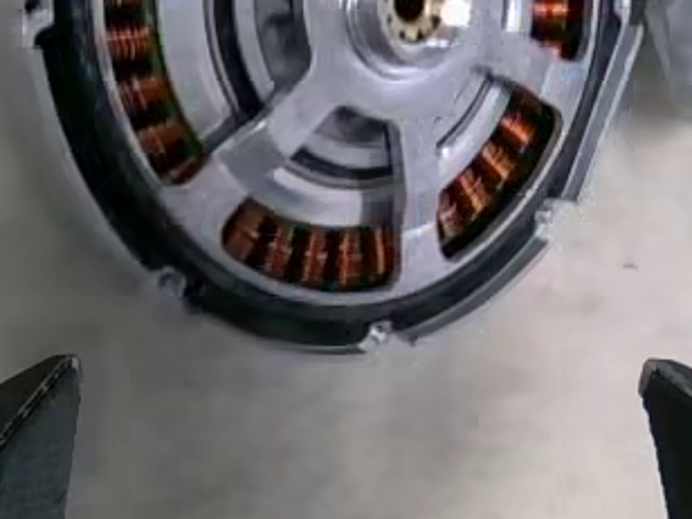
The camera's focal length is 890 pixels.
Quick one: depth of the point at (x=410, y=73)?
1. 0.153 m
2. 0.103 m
2.
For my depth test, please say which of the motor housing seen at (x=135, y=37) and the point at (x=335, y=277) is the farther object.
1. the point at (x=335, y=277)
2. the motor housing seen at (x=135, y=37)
1.
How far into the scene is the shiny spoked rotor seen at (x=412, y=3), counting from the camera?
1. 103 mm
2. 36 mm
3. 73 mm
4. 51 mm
1.
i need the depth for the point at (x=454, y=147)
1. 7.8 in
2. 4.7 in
2.
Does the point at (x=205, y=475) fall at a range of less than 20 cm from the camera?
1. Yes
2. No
1.
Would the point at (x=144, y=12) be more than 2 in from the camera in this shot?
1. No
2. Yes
2.
